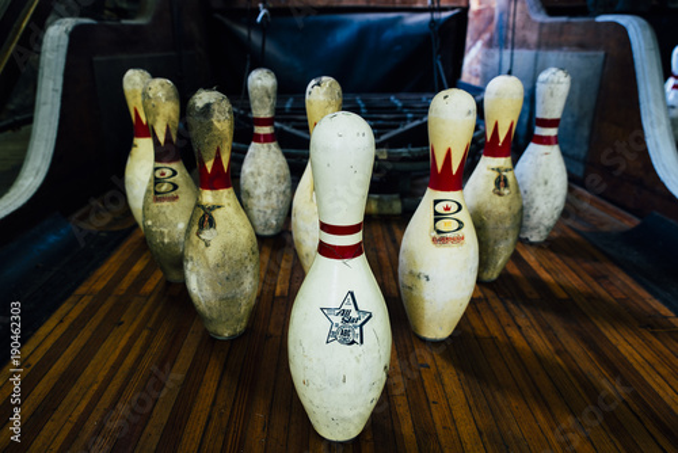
**Give me the range from the camera to the bowling pin located at (339,290). I need it in centimeters. Digits only.**
69.7

**How long is the bowling pin located at (339,290), measured along its longest visible side (centimeters)? Digits only.**
37.8

